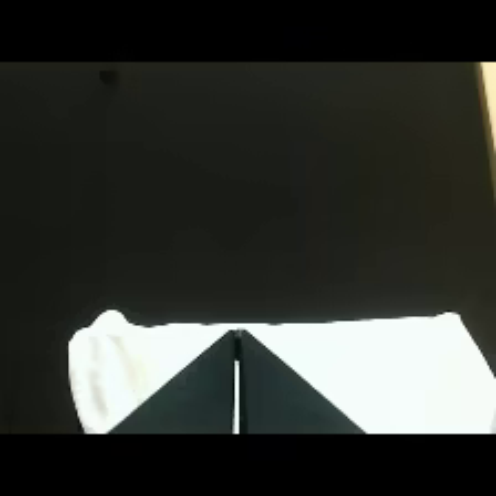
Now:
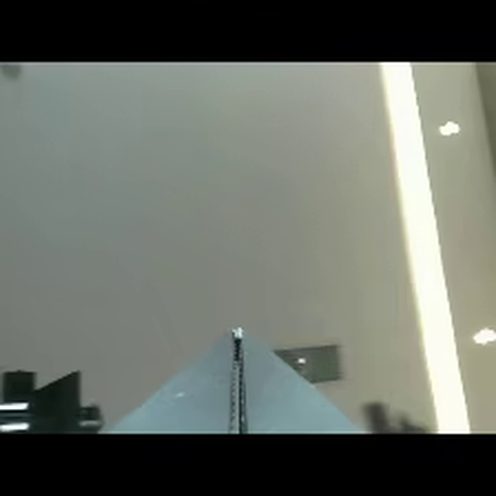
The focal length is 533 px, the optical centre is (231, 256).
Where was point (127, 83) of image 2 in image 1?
[244, 81]
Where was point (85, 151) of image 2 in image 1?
[203, 149]
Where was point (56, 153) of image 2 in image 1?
[176, 152]
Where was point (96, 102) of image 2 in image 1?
[214, 101]
